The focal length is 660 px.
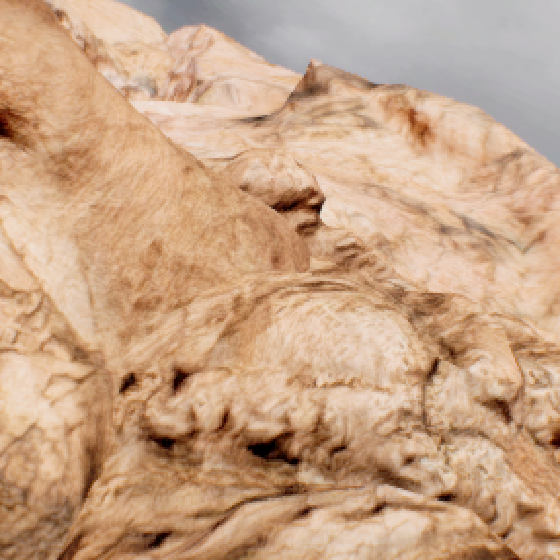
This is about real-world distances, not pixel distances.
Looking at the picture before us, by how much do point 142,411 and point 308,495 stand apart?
3.79m

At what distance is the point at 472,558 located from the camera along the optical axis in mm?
7267

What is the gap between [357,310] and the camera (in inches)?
423

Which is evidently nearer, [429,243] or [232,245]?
[232,245]

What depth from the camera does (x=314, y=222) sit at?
17760 millimetres

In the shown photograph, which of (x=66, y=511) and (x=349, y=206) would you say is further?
(x=349, y=206)

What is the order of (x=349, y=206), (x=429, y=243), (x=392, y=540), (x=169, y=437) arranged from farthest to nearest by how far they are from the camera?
1. (x=429, y=243)
2. (x=349, y=206)
3. (x=169, y=437)
4. (x=392, y=540)

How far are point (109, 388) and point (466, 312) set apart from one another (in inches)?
269

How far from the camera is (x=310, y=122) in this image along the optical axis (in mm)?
32861

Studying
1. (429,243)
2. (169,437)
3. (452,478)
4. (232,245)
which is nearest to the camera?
(452,478)

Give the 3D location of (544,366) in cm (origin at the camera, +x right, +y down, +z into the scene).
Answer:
(526, 163, 1319)

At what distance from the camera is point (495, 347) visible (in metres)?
11.9

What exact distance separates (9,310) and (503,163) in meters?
26.0

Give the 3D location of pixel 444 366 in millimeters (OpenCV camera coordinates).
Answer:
(2720, 1358, 11019)

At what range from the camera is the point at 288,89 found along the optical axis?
143ft

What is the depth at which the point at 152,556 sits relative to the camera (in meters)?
8.64

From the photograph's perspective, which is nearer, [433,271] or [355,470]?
[355,470]

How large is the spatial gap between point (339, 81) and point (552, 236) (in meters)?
17.3

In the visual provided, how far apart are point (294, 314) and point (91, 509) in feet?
13.6

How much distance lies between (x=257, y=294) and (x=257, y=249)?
5.06 feet

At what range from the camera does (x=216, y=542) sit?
791cm

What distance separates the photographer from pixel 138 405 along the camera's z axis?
11146 mm

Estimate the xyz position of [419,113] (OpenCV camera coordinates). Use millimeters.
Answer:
(7165, -8609, 32680)
